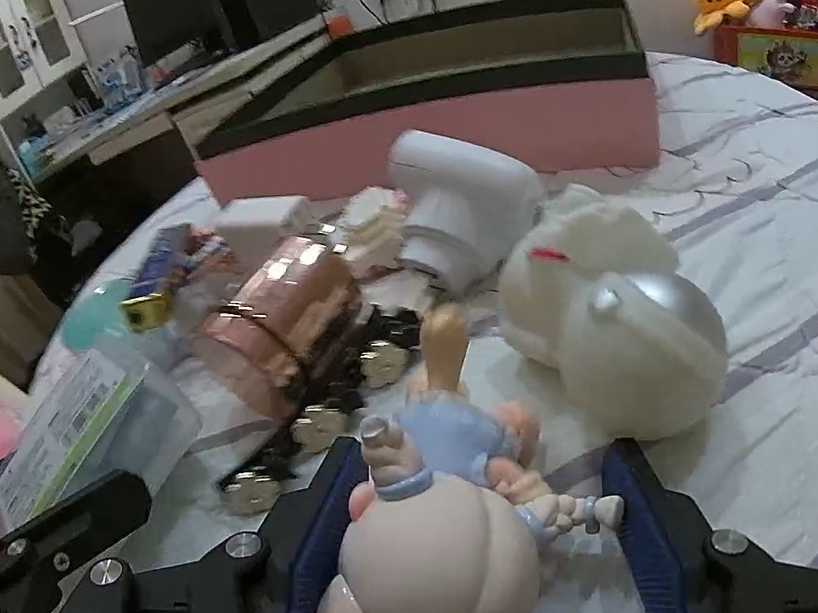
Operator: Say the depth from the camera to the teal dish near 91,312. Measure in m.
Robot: About 0.188 m
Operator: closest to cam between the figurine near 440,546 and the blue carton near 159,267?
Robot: The figurine
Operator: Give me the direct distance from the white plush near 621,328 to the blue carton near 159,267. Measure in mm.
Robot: About 194 mm
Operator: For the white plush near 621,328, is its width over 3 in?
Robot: No
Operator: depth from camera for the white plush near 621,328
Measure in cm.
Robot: About 10.2 cm
